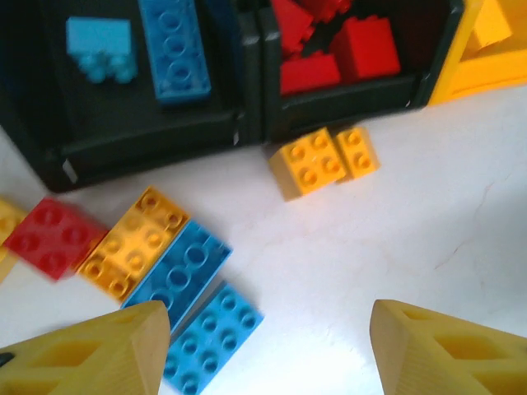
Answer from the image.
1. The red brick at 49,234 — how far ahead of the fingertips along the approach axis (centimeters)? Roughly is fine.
About 7 centimeters.
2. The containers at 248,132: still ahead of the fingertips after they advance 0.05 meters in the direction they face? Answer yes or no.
Yes.
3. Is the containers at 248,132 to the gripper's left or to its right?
Left.
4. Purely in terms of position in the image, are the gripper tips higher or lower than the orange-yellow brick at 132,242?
Lower.
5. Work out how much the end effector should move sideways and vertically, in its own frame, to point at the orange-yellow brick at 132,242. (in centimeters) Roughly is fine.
8 centimeters left, then 3 centimeters down.
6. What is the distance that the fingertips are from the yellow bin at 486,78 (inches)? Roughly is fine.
About 10 inches.
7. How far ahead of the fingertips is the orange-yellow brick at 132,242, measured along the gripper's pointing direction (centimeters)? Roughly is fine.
About 9 centimeters.
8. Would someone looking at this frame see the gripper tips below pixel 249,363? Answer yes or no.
No.
